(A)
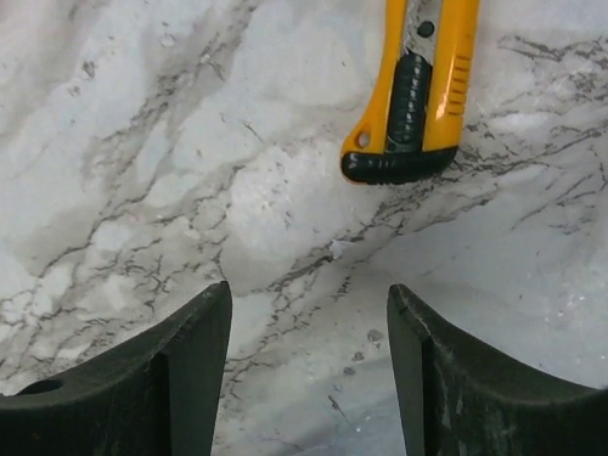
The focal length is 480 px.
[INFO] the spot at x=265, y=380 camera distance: 20.6 cm
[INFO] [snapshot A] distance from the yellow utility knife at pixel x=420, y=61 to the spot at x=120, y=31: 12.9 cm
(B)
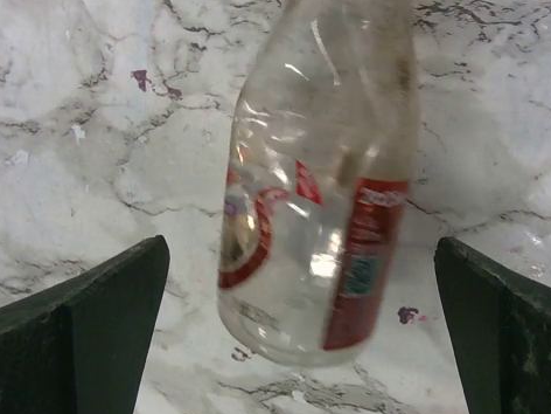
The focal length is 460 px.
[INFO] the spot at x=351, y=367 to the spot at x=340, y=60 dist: 14.8 cm
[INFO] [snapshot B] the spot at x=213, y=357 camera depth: 24.4 cm
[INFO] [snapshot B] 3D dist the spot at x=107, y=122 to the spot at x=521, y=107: 17.3 cm
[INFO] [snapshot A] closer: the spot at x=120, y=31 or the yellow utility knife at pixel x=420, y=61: the yellow utility knife at pixel x=420, y=61
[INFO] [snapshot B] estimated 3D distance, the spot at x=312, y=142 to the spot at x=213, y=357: 15.9 cm
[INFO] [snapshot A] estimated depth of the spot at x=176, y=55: 19.7 cm
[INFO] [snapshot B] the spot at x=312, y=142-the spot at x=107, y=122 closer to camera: the spot at x=312, y=142
